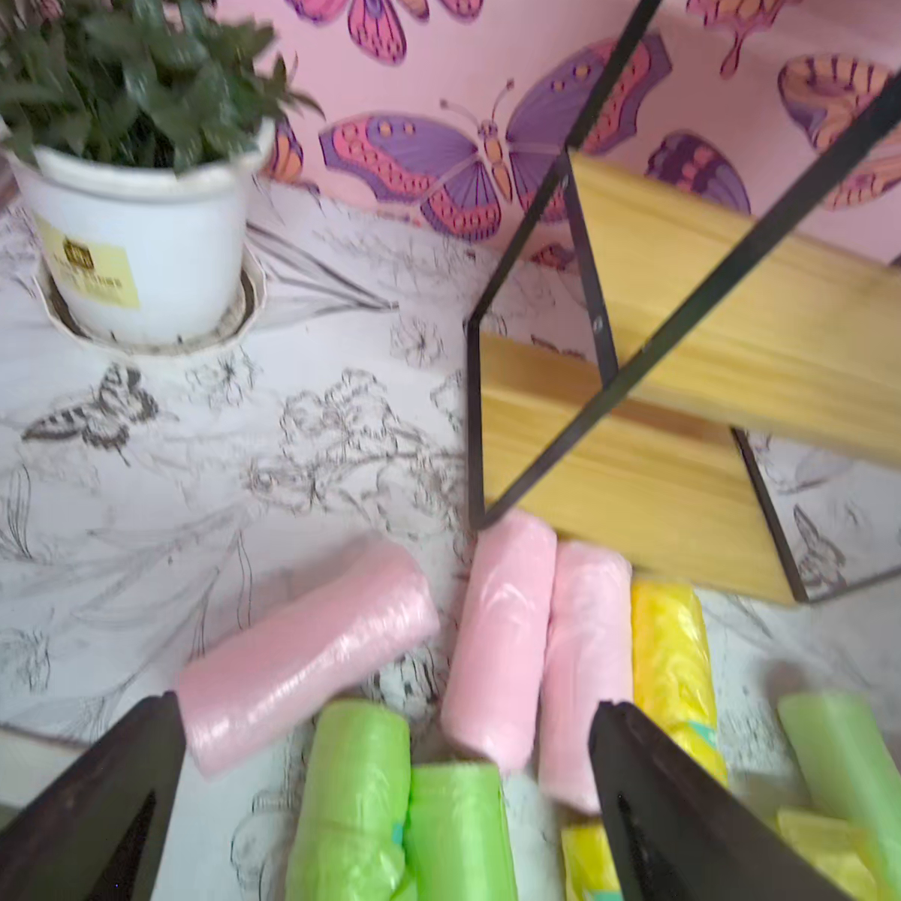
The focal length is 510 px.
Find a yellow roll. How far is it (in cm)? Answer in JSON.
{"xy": [671, 640], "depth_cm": 31.5}
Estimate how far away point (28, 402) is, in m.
0.331
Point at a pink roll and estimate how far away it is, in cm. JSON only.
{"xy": [260, 683], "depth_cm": 24.2}
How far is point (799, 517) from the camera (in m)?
0.473
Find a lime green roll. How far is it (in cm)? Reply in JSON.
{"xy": [456, 833], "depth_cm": 22.9}
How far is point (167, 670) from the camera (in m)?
0.272
